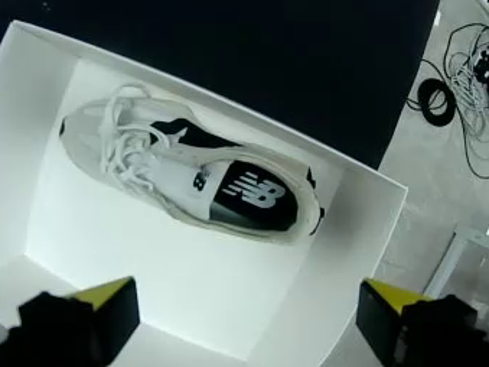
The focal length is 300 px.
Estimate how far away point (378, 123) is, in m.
0.34
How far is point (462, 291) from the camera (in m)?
1.16
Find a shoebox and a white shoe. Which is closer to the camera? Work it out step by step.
Shoebox: pixel (243, 314), depth ≈ 37.3 cm
White shoe: pixel (140, 143), depth ≈ 26.4 cm
Comparison: 26.4 < 37.3
Closer: white shoe
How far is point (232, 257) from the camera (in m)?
0.36
